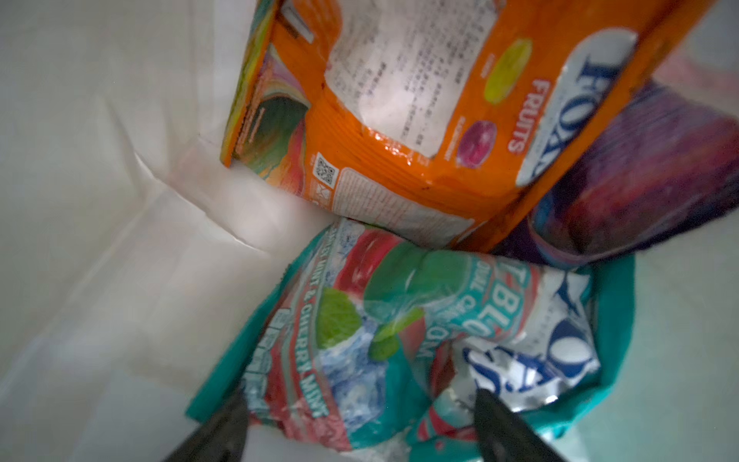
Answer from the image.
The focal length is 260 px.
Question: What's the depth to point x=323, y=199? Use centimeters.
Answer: about 12.7 cm

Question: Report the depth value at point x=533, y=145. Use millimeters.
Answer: about 90 mm

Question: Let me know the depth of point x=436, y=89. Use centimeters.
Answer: about 8.9 cm

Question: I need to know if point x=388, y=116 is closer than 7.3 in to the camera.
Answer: yes

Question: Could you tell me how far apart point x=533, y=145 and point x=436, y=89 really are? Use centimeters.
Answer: about 3.8 cm

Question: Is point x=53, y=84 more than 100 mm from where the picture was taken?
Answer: yes

